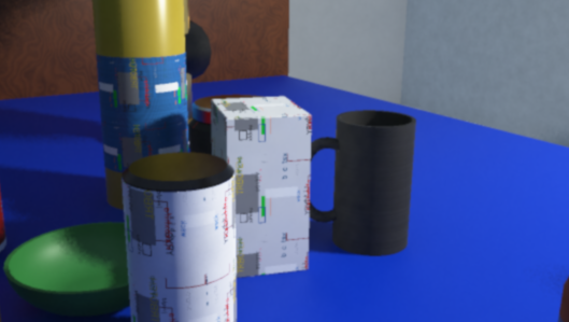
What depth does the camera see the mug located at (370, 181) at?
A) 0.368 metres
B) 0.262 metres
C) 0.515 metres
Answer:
C
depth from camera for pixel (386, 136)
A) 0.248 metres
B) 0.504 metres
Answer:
B
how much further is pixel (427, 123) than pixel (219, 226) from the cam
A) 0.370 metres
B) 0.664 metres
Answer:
B
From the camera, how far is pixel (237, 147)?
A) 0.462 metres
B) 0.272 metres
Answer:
A
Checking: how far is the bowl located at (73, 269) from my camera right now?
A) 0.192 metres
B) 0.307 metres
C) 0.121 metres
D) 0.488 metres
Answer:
D
